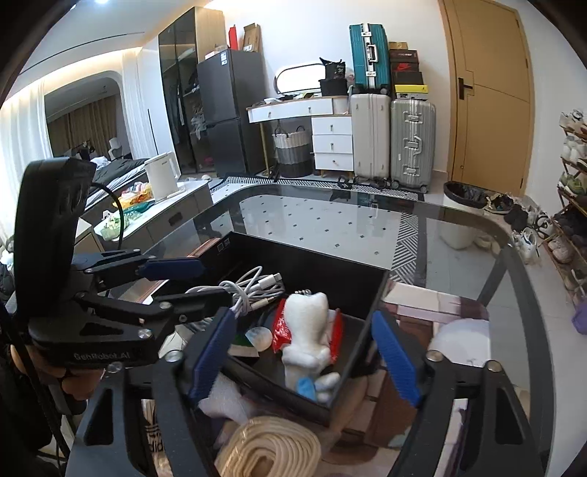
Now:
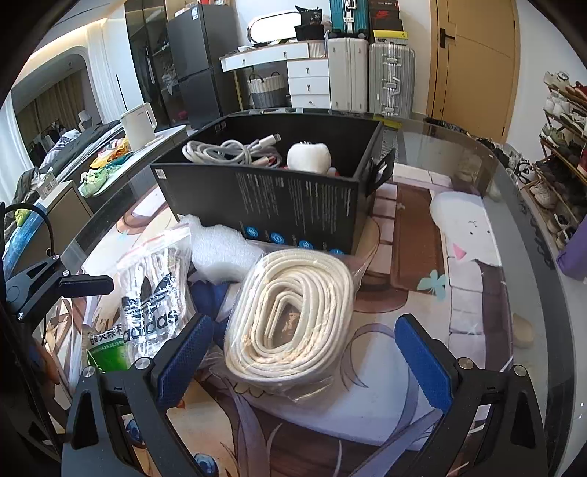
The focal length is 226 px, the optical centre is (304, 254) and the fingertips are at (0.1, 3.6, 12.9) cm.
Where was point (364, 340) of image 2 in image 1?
out of view
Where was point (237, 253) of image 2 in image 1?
[232, 406]
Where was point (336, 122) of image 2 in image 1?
[340, 264]
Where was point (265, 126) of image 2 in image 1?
[269, 251]
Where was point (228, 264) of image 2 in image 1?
[223, 413]
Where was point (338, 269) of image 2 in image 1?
[309, 443]
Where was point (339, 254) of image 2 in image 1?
[315, 424]
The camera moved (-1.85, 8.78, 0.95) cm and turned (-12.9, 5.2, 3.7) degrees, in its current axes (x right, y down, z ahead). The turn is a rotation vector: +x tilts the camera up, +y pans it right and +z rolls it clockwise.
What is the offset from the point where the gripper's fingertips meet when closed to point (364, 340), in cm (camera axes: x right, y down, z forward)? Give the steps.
In image 1: out of view, so can't triangulate
Estimated depth ≈ 12.3 cm
Right of the camera ≈ 3.5 cm
Down from the camera ≈ 5.1 cm
From the fingertips = (right, down, depth) − fingertips = (3.5, 5.1, 12.3) − (0.1, 3.6, 12.9) = (3.4, 1.5, -0.6) cm
Between the fingers? maybe
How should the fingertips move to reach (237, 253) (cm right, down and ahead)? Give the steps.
In image 1: (232, 406)
Lens distortion: too large to triangulate
Estimated depth ≈ 14.2 cm
Right of the camera = (x − centre x) × depth / focal length = (237 − 304) × 14.2 / 226 = -4.2 cm
Down from the camera = (y − centre y) × depth / focal length = (253 − 254) × 14.2 / 226 = -0.1 cm
From the fingertips = (right, down, depth) − fingertips = (-4.2, -0.1, 14.2) − (0.1, 3.6, 12.9) = (-4.3, -3.7, 1.3) cm
Between the fingers? no
